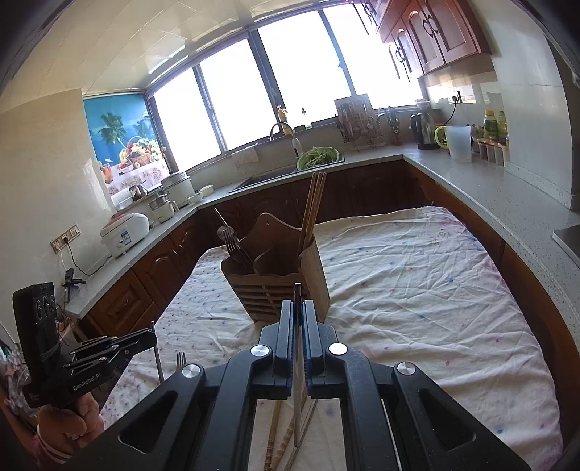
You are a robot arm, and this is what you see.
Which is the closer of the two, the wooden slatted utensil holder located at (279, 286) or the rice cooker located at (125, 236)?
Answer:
wooden slatted utensil holder
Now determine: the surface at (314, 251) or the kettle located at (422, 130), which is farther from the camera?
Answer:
kettle located at (422, 130)
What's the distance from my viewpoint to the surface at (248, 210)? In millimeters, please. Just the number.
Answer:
1461
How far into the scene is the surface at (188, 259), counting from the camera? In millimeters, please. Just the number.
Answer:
1387
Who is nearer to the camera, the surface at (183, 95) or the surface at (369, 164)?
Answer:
surface at (369, 164)
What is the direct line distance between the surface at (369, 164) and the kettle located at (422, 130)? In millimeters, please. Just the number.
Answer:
413
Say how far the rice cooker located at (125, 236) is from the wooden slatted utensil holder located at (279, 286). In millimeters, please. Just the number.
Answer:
1283
